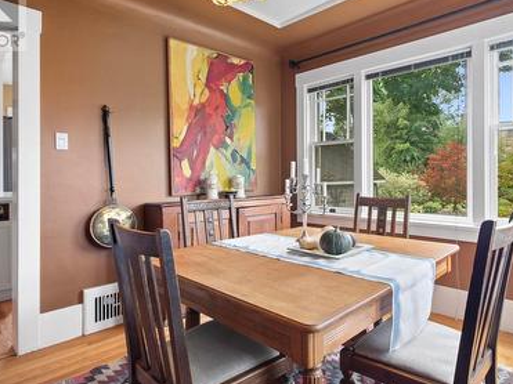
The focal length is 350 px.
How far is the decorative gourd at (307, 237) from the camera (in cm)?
176.2
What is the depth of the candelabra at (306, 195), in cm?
187.7
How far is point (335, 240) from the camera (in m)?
1.655
